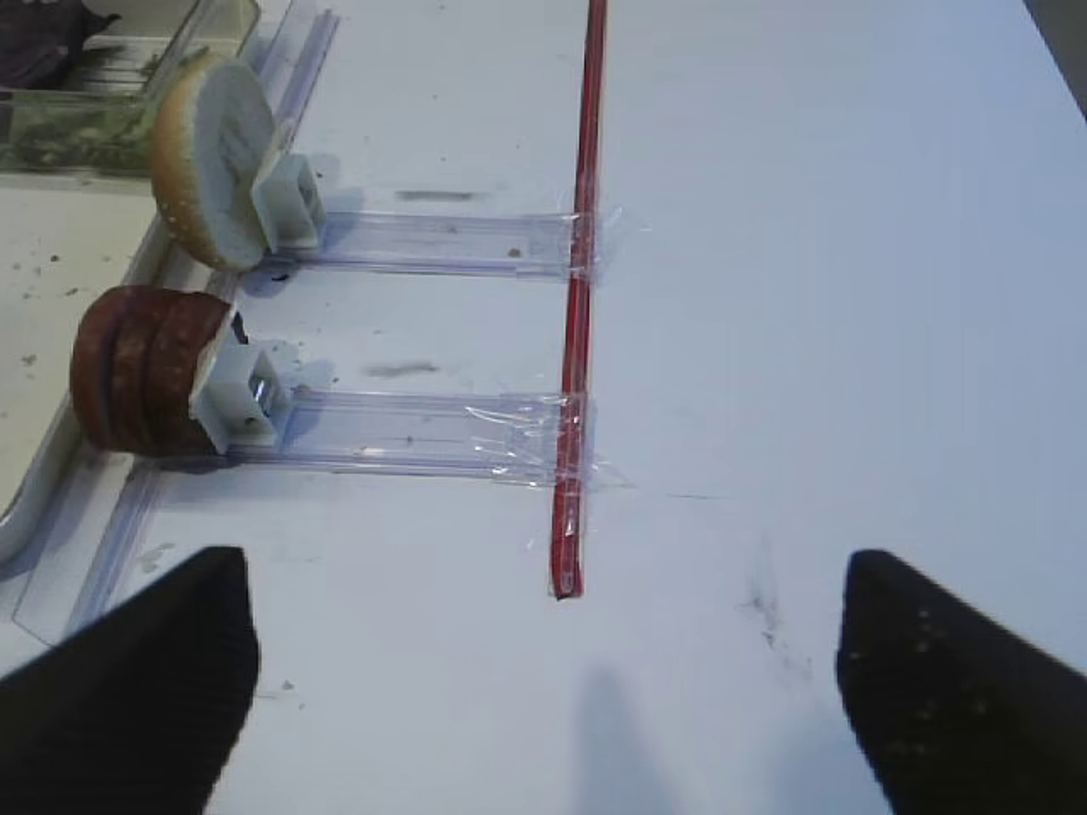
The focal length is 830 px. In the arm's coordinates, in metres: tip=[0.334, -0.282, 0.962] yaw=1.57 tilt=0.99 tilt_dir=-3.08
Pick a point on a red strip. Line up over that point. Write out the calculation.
Red strip: at (568, 584)
Where the gripper would land: (592, 803)
Gap right in the picture ≈ -0.006 m
Gap up in the picture ≈ 0.070 m
Picture right, in the arm's axes = (cos(yaw), sin(yaw)) = (cos(1.57), sin(1.57)) = (0.001, 1.000)
Picture up, in the arm's axes = (-sin(yaw), cos(yaw)) = (-1.000, 0.001)
Move = gap right × picture right + gap up × picture up = -0.006 × (0.001, 1.000) + 0.070 × (-1.000, 0.001) = (-0.070, -0.006) m
Target = tip + move = (0.334, -0.282) + (-0.070, -0.006) = (0.264, -0.288) m
Length of the move = √((-0.070)² + (-0.006)²) = 0.070 m
Lined up already (within 0.02 m)? 0.070 ≥ 0.02, so no
